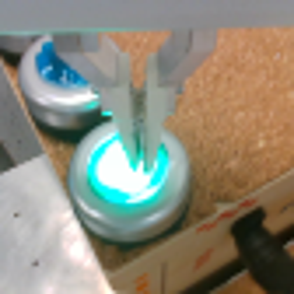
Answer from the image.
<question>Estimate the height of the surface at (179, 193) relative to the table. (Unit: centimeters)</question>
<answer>Its height is 3.2 cm.</answer>
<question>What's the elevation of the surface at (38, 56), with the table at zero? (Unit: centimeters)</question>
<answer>It's 4.5 cm up.</answer>
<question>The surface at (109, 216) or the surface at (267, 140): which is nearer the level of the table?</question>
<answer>It's the surface at (267, 140).</answer>
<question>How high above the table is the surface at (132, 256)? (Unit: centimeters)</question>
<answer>Its height is 0.0 cm.</answer>
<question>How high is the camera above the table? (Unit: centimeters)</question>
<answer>It's 20.9 cm up.</answer>
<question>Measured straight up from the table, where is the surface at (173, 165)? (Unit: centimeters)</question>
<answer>It's 3.6 cm up.</answer>
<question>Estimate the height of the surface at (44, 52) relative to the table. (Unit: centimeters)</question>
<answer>Its height is 4.6 cm.</answer>
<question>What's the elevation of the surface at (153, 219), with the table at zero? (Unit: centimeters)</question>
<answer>Its height is 3.0 cm.</answer>
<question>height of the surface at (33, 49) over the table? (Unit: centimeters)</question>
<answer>It's 4.2 cm up.</answer>
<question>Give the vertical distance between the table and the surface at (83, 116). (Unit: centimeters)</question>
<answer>Its height is 2.8 cm.</answer>
